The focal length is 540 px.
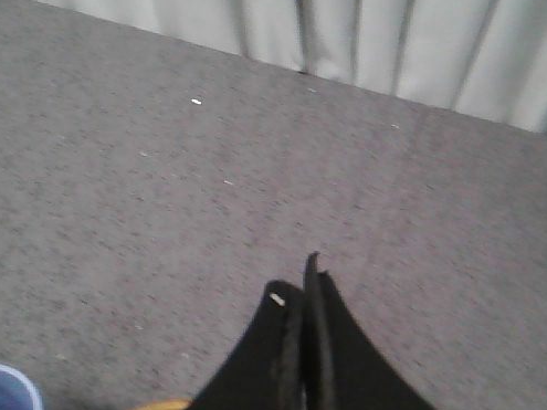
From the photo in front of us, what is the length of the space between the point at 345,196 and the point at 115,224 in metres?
0.214

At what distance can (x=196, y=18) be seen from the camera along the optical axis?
65.6 cm

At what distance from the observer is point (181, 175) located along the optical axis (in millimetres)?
535

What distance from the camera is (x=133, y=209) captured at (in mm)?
506

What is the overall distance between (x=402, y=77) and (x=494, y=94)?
10.0cm

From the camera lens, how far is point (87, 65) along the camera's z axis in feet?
2.110

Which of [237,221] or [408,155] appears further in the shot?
[408,155]

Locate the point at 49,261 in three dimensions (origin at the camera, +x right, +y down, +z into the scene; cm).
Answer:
(-18.7, 4.6, 46.7)

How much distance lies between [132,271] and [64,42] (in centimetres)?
35.8

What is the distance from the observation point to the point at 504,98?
23.00 inches

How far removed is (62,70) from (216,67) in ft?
0.578

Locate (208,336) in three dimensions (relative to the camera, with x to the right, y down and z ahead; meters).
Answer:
(-0.050, 0.100, 0.427)

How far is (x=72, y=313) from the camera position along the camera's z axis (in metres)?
0.437

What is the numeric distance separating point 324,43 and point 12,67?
36.0cm

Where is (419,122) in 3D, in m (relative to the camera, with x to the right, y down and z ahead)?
(0.163, -0.092, 0.599)

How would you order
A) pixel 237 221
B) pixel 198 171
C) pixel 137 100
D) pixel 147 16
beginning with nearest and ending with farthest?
pixel 237 221 < pixel 198 171 < pixel 137 100 < pixel 147 16

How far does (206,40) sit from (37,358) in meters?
0.422

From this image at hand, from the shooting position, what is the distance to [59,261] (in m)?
0.467

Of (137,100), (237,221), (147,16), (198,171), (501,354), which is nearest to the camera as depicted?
(501,354)

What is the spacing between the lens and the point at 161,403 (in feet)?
0.865

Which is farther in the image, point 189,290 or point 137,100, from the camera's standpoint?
point 137,100

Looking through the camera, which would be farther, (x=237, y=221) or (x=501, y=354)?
(x=237, y=221)

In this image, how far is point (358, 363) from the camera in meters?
0.081
